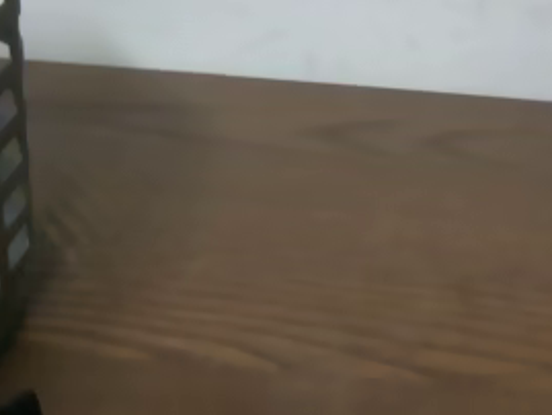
By my estimate, the point at 532,257 is 0.395 m from the camera.
Between the point at 325,196 and the point at 163,103, the one that lies farther from the camera is the point at 163,103.
Given the point at 228,366 and the point at 530,167, the farther one from the lens is the point at 530,167.
